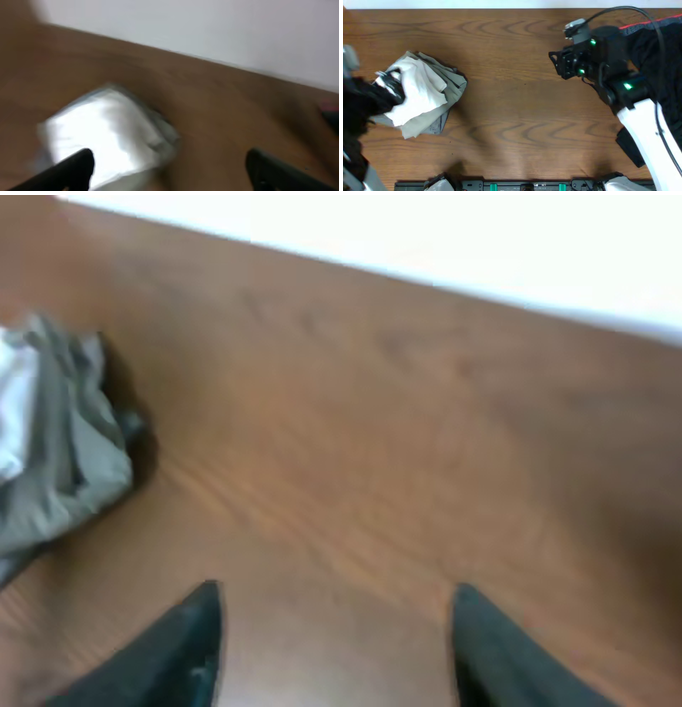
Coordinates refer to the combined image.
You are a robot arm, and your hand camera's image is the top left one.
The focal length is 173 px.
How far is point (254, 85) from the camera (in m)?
0.732
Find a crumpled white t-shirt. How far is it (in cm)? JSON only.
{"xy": [105, 133], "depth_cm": 40.6}
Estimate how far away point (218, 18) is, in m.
0.591
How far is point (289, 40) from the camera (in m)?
0.631
